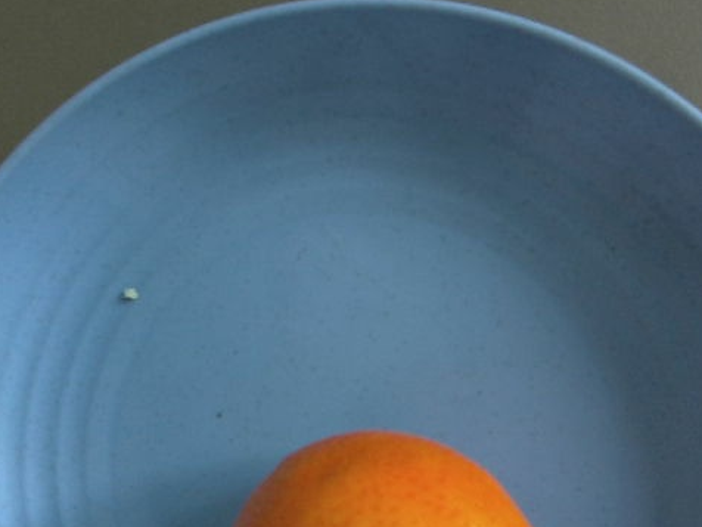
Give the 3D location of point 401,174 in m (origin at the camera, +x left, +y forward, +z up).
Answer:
(-0.013, 0.179, 0.023)

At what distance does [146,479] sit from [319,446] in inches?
2.87

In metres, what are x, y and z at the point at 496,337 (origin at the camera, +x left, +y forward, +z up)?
(-0.037, 0.176, -0.019)

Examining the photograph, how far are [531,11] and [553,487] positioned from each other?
124mm

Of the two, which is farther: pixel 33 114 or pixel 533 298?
pixel 33 114

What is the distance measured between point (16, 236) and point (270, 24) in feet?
0.263

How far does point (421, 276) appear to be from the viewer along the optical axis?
179 mm

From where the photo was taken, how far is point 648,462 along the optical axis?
6.72 inches

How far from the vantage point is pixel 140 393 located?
0.183m

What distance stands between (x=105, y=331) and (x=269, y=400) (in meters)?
0.048

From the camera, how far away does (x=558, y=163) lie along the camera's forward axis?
6.64 inches

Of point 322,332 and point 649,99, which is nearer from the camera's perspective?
point 649,99

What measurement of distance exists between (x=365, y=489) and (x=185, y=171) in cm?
9.7

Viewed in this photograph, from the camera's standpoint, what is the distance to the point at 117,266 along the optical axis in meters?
0.179

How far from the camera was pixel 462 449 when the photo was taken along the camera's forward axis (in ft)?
0.576

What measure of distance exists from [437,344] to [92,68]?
126 mm

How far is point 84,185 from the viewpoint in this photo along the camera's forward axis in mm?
167

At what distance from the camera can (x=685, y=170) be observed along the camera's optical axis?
0.156 m

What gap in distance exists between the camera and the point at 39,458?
177 millimetres

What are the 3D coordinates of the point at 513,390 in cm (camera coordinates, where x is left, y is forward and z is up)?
(-4.1, 17.5, -3.2)

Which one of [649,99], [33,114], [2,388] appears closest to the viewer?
[649,99]

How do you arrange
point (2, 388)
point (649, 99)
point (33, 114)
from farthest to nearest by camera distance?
point (33, 114) → point (2, 388) → point (649, 99)

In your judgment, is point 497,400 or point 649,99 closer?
point 649,99
